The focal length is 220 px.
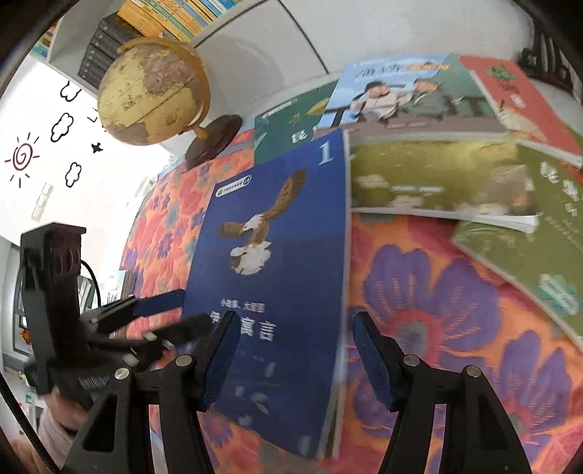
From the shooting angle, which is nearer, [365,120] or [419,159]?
[419,159]

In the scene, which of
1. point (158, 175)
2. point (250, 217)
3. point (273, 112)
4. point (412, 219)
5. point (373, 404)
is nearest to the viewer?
point (373, 404)

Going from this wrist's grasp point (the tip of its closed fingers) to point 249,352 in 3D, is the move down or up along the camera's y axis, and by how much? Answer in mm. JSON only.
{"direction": "down", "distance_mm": 30}

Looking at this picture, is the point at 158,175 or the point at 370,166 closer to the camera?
the point at 370,166

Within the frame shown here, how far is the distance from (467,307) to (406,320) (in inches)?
1.54

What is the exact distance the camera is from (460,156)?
0.352 feet

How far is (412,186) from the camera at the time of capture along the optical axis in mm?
128

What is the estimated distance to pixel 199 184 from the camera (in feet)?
0.945

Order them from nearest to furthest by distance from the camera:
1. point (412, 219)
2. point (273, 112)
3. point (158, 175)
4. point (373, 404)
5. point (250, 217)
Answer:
point (373, 404) → point (412, 219) → point (250, 217) → point (273, 112) → point (158, 175)

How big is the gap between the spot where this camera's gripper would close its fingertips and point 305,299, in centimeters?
1.3

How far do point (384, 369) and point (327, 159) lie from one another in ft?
0.478

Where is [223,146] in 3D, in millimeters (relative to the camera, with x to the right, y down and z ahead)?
(-115, -179, 317)

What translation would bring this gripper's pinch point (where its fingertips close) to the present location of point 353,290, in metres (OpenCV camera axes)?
(0.037, -0.015, 0.012)

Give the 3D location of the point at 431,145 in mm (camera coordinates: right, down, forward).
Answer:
(96, -78, 122)

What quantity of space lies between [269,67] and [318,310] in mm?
402

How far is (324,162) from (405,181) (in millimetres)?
62

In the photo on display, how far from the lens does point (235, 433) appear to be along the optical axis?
5.37 inches

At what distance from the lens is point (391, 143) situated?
0.465 ft

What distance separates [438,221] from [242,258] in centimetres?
14.9

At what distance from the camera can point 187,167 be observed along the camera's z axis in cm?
34.7

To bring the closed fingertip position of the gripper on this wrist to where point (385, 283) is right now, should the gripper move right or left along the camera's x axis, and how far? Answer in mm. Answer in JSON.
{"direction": "right", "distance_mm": 55}

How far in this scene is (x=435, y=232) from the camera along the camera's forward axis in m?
0.125

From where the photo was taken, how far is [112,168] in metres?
1.027

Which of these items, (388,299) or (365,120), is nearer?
(388,299)

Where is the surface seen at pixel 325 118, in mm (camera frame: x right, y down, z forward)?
(31, -137, 191)

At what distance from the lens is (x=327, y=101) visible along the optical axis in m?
0.221

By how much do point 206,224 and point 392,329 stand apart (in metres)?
0.206
